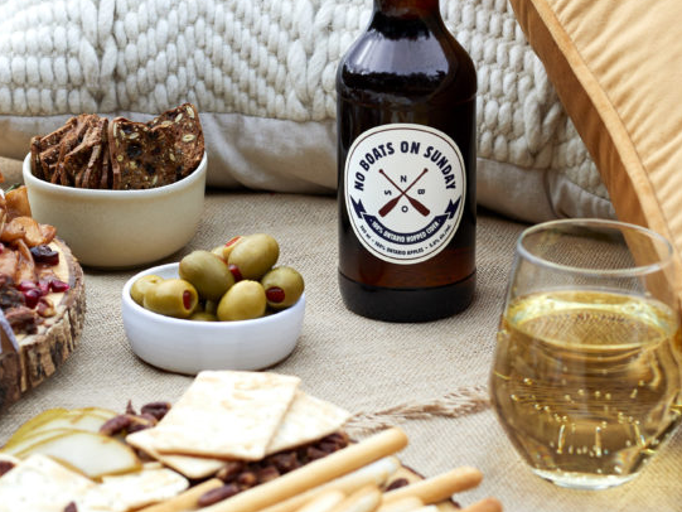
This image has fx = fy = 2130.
Looking at this picture, how long is the white ceramic bowl located at column 209, row 336, in metres? Leave out the unit.

0.089

Can you tell how far the bowl of olives located at column 217, row 309 is from the camera, in metres? Leave out the unit.

1.112

What does the stemless wine glass measure across, in metres? Leave out the unit.

0.084

Which of the cream knit pillow located at column 241, row 1 and the white ceramic bowl located at column 209, row 336 is at the greater distance from the camera?

cream knit pillow

What's the overall length of the bowl of olives located at column 217, row 309, in metres? Leave out the unit.

0.095

